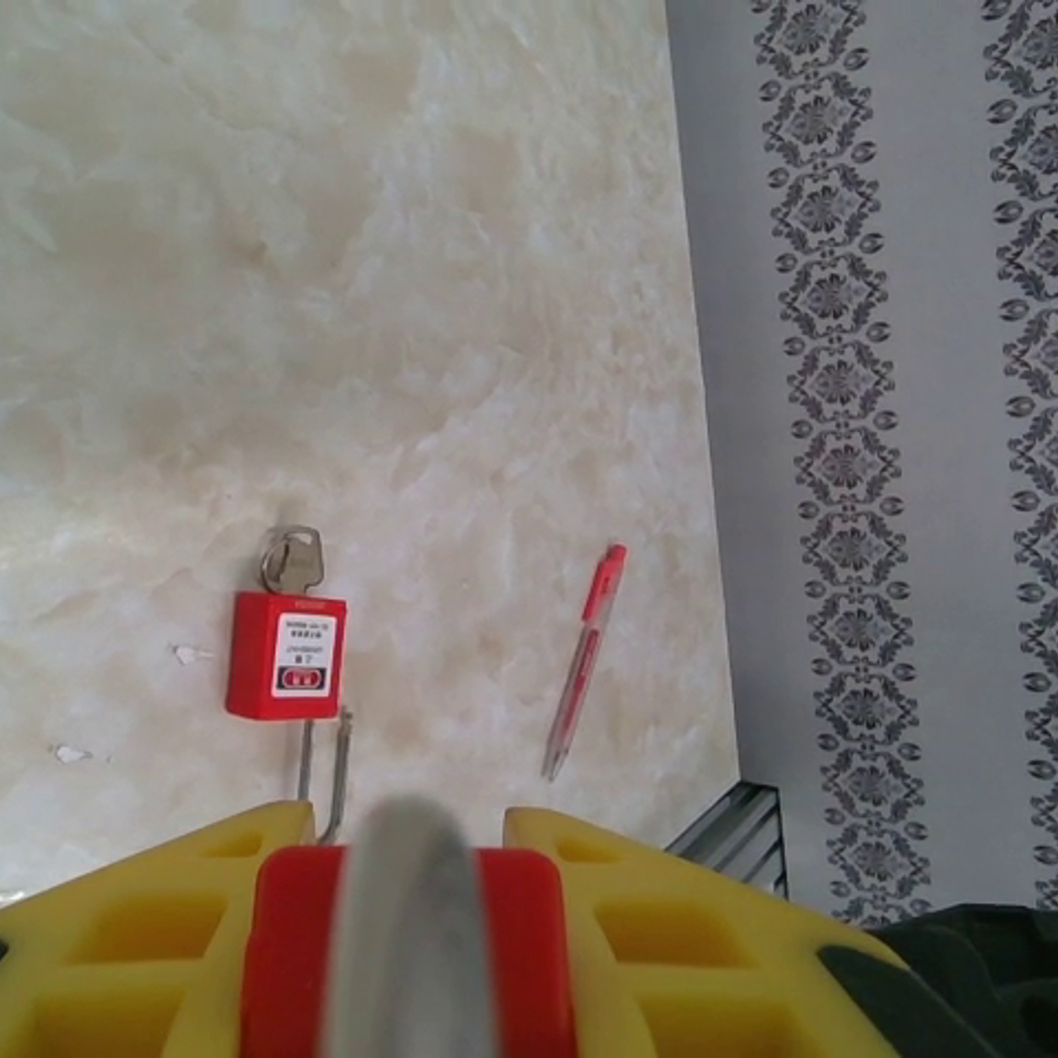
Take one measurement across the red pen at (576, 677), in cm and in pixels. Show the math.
True size: about 14.3 cm
Edge pixels: (546, 778), (617, 544)
Apparent size = sqrt((617 - 546)^2 + (778 - 544)^2) = 245 px
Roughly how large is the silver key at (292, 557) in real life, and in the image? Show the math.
True size: about 2.7 cm
Edge pixels: (292, 525), (292, 594)
Apparent size = 594 - 525 = 69 px
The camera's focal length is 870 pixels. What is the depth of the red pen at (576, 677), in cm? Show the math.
Distance from the camera = focal length * true size / apparent size = 870 * 14.3 / 245 = 50.8 cm
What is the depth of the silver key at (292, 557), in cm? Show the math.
Distance from the camera = focal length * true size / apparent size = 870 * 2.7 / 69 = 34.0 cm
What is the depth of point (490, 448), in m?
0.43
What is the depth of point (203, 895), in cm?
7.1
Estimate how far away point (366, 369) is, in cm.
37.4
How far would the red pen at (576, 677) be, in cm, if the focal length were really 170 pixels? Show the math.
Distance from the camera = focal length * true size / apparent size = 170 * 14.3 / 245 = 9.9 cm
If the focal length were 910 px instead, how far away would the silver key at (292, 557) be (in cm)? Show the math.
Distance from the camera = focal length * true size / apparent size = 910 * 2.7 / 69 = 35.6 cm
